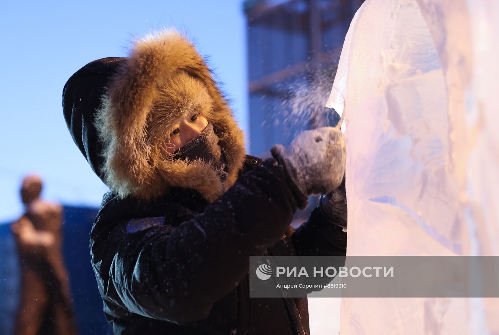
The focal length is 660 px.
- what depth is the fur-trimmed hood at
[A] 0.78m
[B] 1.46m
- B
- From this vantage point, how far off is the frosted face covering?
[A] 1.49m
[B] 3.20m
- A
- How far back from the lens is the point at (x=182, y=238)?
[A] 1.73m
[B] 1.19m
[C] 2.52m
- B
- what depth is the parka sleeve at (x=193, y=250) at
[A] 0.65m
[B] 2.13m
[C] 1.17m
[D] 0.36m
- C
- What is the distance between the parka shoulder patch at (x=143, y=223) and the fur-trimmed hood at (x=151, y=117), measured point to point?
[A] 0.09m
[B] 0.05m
[C] 0.16m
[D] 0.26m
- D
- please estimate depth for the parka shoulder patch
[A] 1.95m
[B] 1.32m
[C] 0.89m
- B
- Which has the larger distance to the camera, the point at (x=143, y=72) or the point at (x=377, y=189)?
[A] the point at (x=143, y=72)
[B] the point at (x=377, y=189)
- A
- Looking at this photo, what's the depth of the point at (x=174, y=83)?
[A] 1.50m
[B] 0.74m
- A
